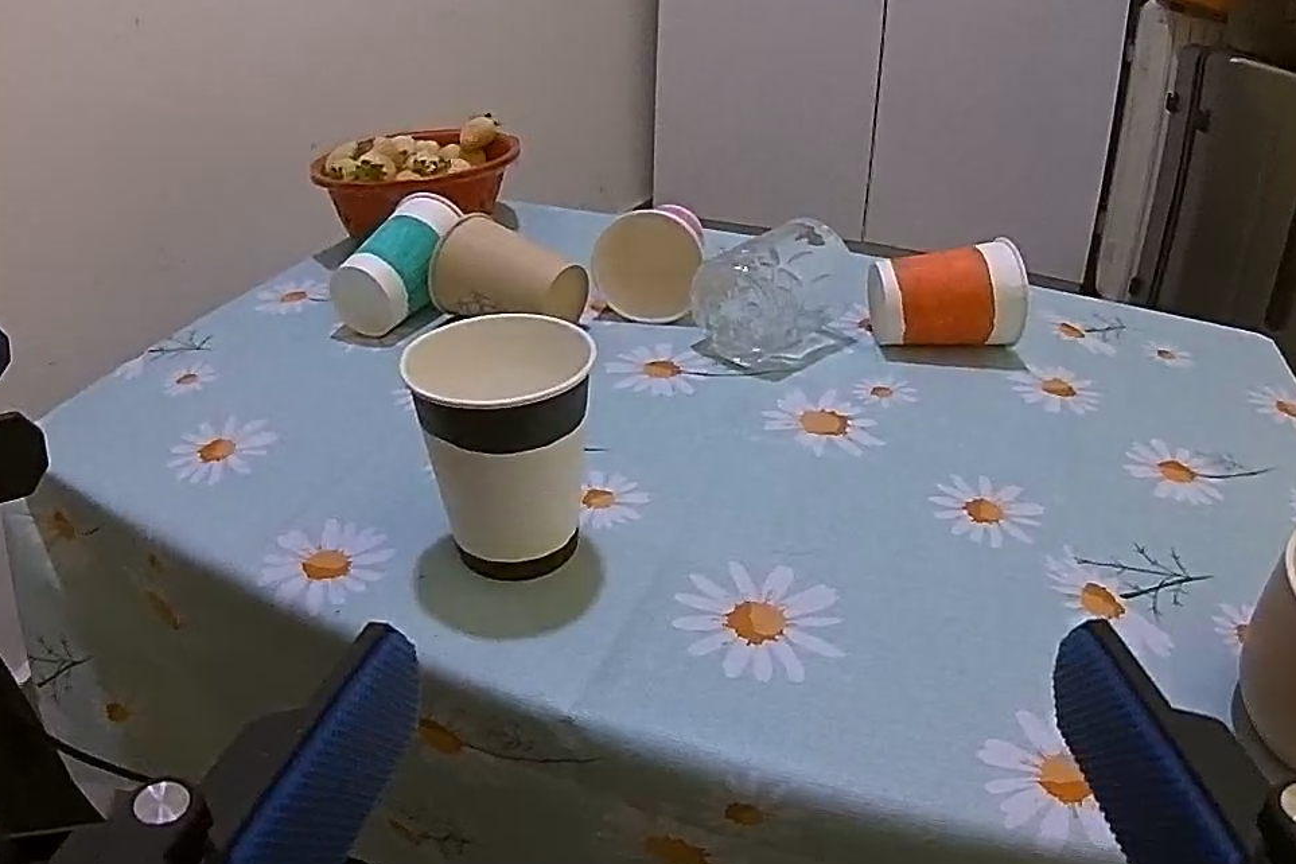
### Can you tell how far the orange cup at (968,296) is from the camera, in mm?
492 millimeters

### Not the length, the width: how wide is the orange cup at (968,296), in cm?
5.9 centimeters

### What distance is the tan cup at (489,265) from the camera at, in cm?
49.1 centimeters

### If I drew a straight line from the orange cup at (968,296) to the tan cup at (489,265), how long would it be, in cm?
29.6 centimeters

